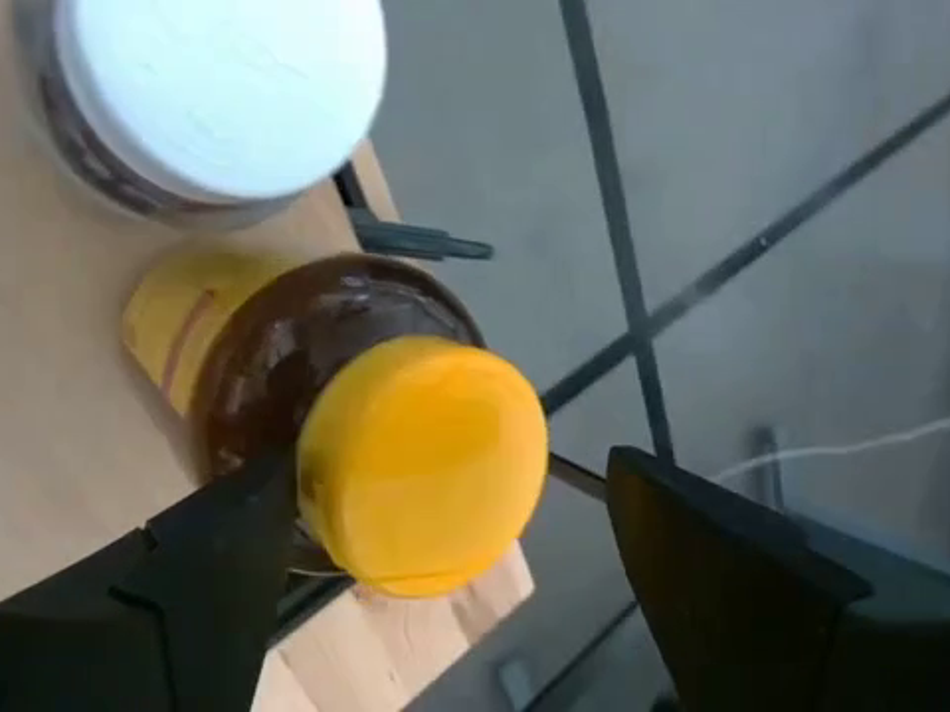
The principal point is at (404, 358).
- What would the camera-frame (x right, y down, z forward) coordinates of the white-capped bottle be, in millimeters, if you shifted the origin to the gripper's fingertips?
= (-38, -60, -12)
